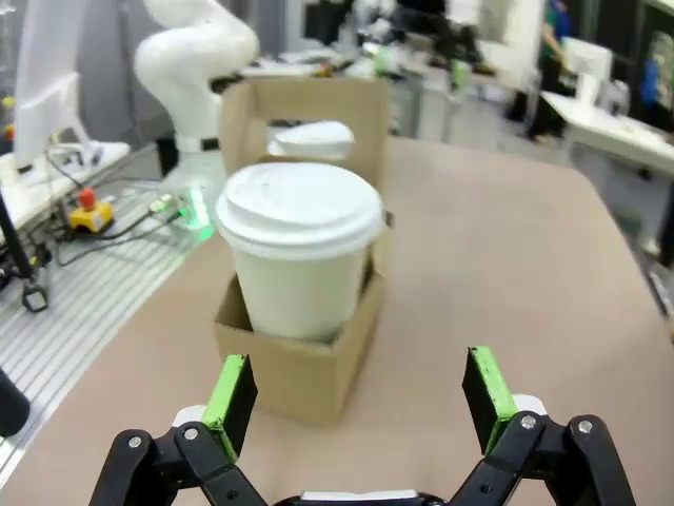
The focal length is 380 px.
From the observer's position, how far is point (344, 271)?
0.208 metres

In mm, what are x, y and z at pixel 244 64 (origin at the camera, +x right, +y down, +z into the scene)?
(-179, -380, 659)

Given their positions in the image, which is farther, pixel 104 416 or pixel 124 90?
pixel 124 90

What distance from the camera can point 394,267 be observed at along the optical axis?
1.400 ft

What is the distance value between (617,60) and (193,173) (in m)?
6.284

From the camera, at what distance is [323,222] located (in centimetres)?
17.8

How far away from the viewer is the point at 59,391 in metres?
0.420

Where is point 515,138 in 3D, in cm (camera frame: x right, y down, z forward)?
(183.7, -126.7, 352.5)

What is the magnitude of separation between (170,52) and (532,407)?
653 mm

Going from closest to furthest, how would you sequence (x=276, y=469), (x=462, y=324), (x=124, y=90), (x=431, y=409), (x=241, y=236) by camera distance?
(x=241, y=236) → (x=276, y=469) → (x=431, y=409) → (x=462, y=324) → (x=124, y=90)

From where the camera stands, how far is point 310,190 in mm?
194

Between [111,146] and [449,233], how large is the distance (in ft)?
3.007

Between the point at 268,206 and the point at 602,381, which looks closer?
the point at 268,206

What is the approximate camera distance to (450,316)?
36.1cm

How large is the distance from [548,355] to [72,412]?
43.3 cm

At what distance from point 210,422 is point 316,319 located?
5.09 inches

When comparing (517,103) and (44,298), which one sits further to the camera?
(517,103)

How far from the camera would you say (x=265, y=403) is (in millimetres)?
272

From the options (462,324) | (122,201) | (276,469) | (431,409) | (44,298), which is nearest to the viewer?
(276,469)

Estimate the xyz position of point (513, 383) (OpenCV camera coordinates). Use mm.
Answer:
(151, 104, 294)

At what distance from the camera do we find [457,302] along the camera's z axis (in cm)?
38.0

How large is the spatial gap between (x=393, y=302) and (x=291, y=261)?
0.211 metres

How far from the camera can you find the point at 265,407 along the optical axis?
0.904 ft
